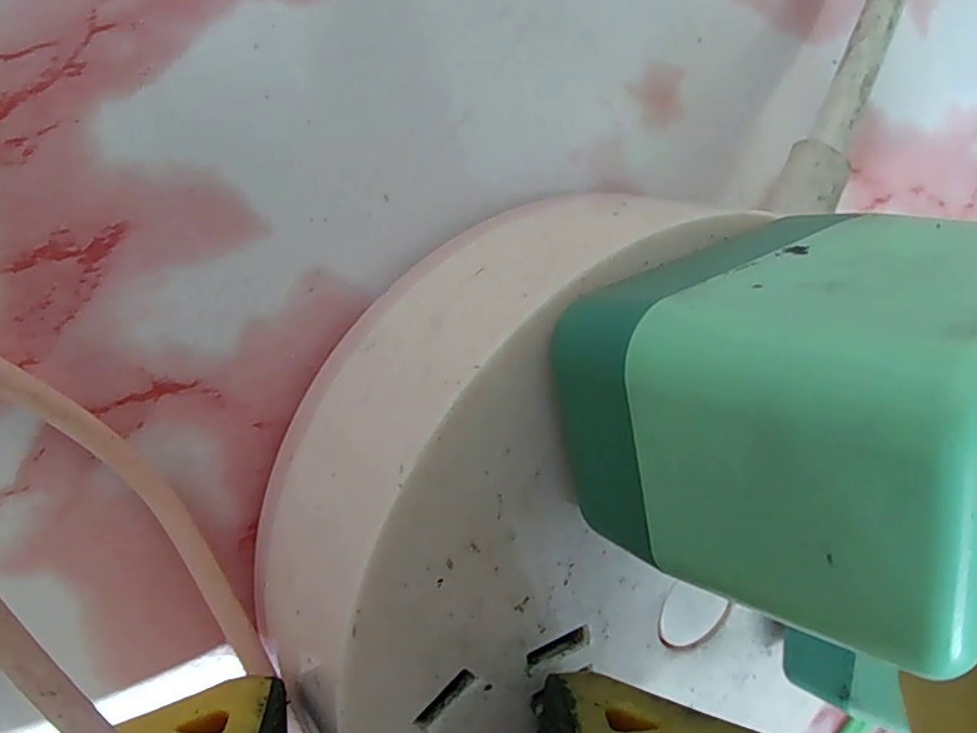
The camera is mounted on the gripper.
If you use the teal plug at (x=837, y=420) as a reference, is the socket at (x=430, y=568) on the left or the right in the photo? left
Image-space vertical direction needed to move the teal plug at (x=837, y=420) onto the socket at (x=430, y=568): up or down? down
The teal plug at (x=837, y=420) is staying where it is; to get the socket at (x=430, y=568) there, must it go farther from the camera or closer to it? closer
